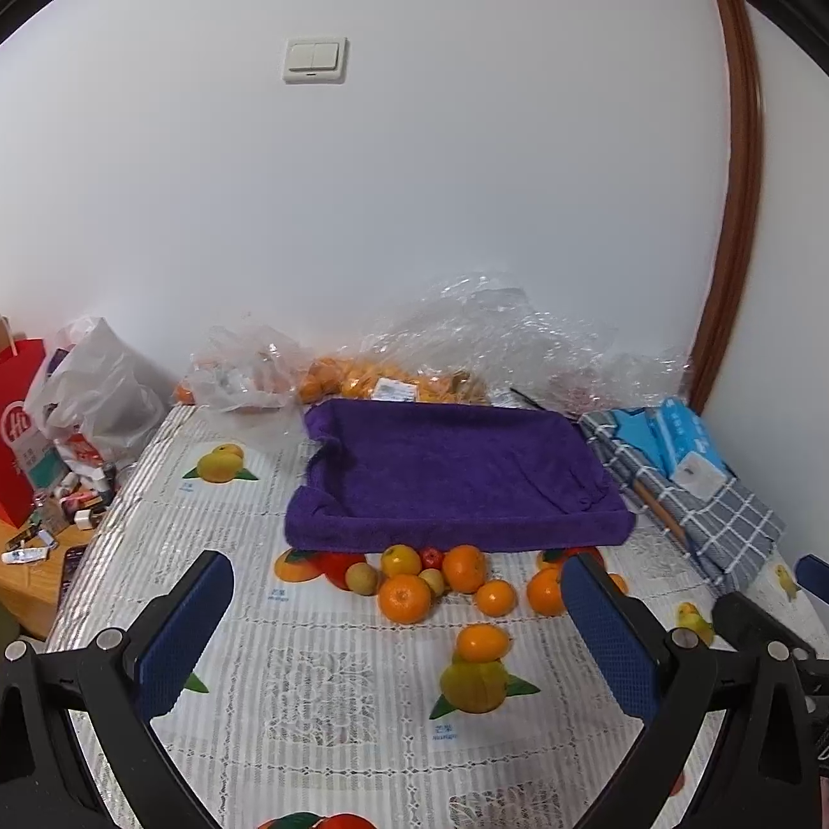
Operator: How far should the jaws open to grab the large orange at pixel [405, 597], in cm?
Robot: Close to 4.2 cm.
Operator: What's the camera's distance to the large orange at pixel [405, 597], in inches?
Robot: Looks like 11.2 in.
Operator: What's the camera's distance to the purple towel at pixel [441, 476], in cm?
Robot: Roughly 44.2 cm.
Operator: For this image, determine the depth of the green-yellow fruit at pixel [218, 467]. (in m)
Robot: It's about 0.413 m away.
